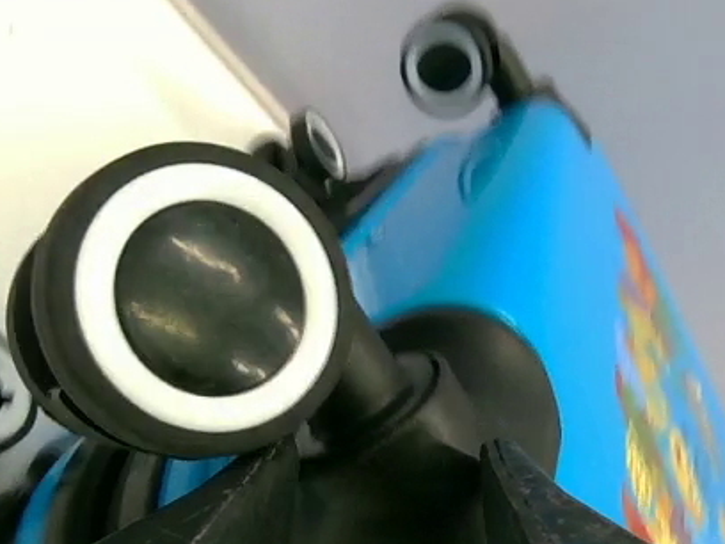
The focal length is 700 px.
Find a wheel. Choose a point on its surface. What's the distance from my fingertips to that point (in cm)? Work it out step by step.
Where the fingertips would meet: pixel (391, 453), depth ≈ 14.9 cm
Wheel: pixel (201, 297), depth ≈ 11.4 cm
Ahead = object depth − fingertip depth = 11.4 − 14.9 = -3.5 cm
Right of the fingertips ≈ -3.0 cm
Down from the fingertips ≈ -2.9 cm
Straight-line distance = √(ahead² + right² + down²) = √((-3.5)² + (-3.0)² + (-2.9)²) = 5.4 cm
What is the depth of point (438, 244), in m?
0.242
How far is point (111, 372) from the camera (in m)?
0.105
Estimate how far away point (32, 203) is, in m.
0.361
